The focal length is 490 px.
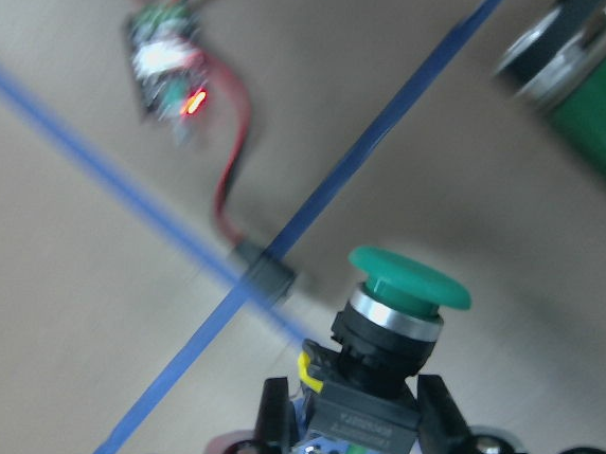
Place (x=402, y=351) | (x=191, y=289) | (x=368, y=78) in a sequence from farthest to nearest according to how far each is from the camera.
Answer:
(x=191, y=289) → (x=368, y=78) → (x=402, y=351)

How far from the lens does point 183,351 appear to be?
0.926 feet

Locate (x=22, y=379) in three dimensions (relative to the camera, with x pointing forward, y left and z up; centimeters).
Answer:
(29.1, 16.4, -9.0)

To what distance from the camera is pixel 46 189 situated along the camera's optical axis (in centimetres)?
27.5

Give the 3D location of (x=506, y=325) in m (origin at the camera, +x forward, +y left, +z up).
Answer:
(0.269, -0.113, -0.055)

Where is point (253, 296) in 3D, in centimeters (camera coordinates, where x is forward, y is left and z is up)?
(27.5, 2.8, -3.9)

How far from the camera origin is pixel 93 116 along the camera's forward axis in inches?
10.56

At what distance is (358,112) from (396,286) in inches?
5.27

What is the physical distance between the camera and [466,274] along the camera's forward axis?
0.267 m

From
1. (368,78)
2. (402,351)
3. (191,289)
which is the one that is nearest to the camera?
(402,351)

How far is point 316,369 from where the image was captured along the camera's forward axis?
0.155 m

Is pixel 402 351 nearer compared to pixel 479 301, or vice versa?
pixel 402 351

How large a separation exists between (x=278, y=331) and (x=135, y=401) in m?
0.095

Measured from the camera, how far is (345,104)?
10.22 inches

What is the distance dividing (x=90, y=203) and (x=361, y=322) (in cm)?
18.8

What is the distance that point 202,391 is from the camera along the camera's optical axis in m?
0.285

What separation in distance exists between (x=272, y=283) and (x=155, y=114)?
10.8 cm

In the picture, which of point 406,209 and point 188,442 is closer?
point 406,209

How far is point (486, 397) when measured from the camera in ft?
0.903

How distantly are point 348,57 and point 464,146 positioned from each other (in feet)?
0.253

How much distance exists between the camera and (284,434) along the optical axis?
12.3 centimetres

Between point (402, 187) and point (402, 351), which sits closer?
point (402, 351)

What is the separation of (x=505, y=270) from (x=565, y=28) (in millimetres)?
129
